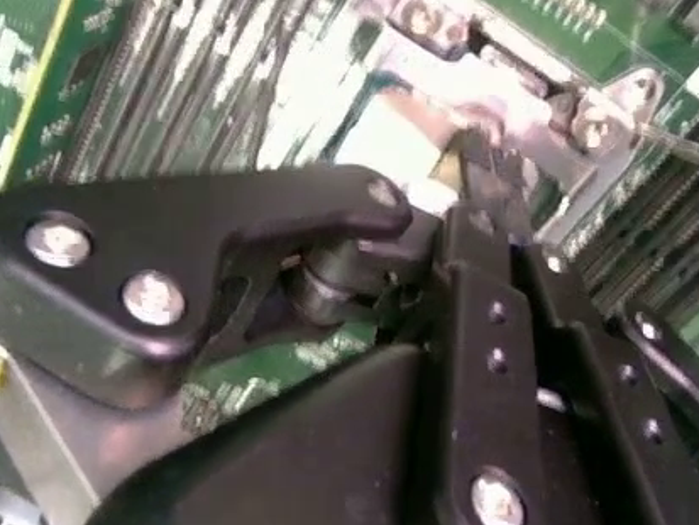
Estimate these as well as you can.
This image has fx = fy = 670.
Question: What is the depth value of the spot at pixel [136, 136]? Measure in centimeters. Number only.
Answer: 16.2

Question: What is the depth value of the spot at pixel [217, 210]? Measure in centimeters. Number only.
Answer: 8.9

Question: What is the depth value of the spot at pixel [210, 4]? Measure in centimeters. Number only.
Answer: 14.3

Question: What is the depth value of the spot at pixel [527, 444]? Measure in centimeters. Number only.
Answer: 7.2

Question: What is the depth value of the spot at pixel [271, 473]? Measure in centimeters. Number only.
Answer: 6.5

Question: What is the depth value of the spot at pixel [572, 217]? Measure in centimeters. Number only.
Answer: 16.2

